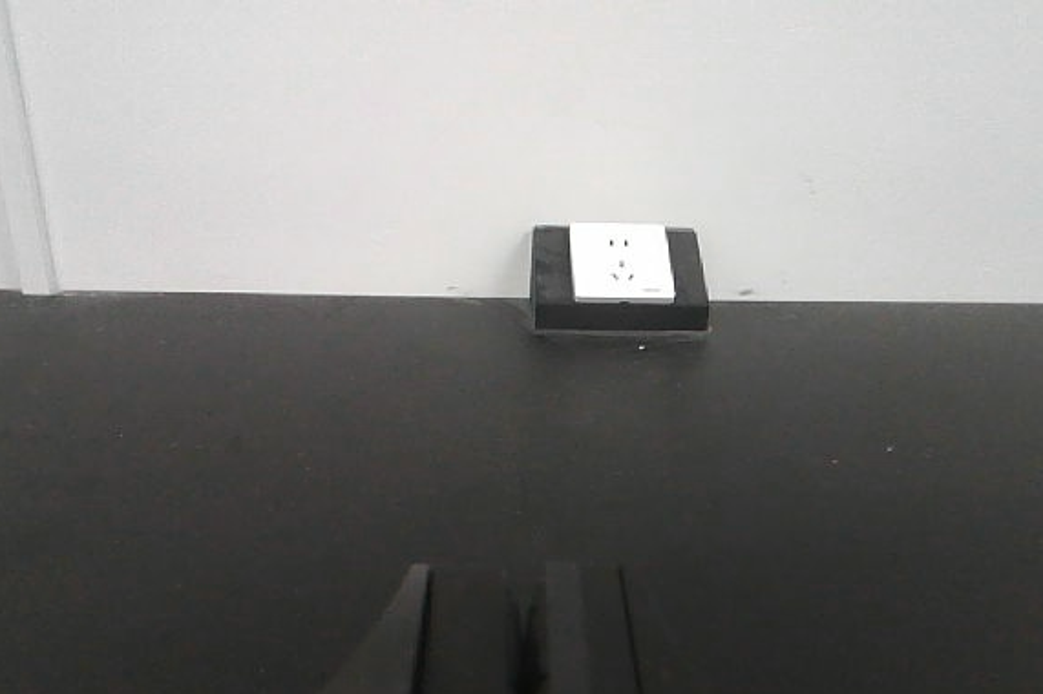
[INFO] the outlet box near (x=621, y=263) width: 8.3cm
